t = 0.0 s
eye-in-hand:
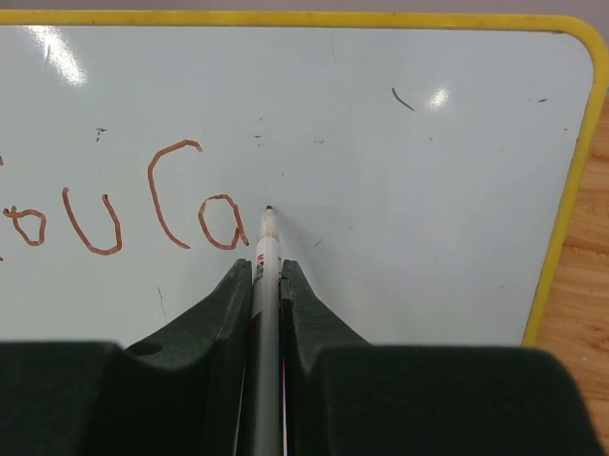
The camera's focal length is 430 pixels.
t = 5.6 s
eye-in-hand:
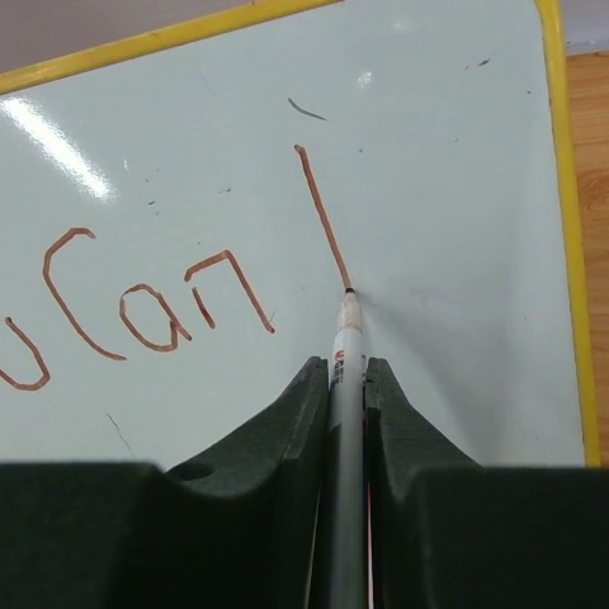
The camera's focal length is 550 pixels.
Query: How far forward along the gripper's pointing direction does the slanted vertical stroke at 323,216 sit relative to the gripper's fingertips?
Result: 58 mm
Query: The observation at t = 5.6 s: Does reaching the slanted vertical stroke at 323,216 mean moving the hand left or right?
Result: left
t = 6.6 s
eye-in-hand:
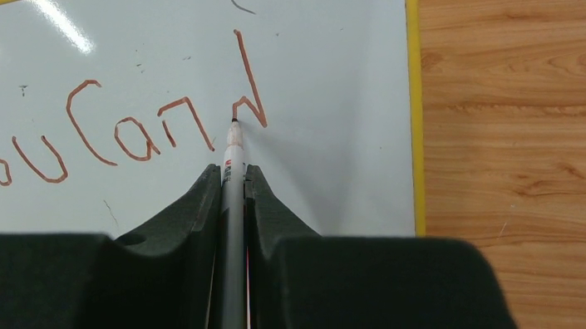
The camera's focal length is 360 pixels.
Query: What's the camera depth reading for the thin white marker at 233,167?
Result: 142 mm
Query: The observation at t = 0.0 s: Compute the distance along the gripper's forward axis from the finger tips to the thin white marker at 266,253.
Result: 6 mm
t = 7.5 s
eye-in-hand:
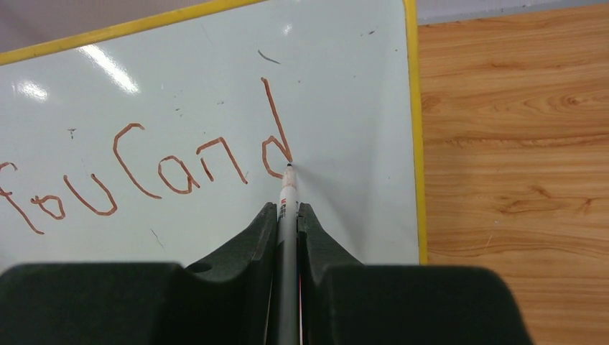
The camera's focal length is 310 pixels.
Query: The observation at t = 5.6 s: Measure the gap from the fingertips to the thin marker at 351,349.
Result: 7 mm
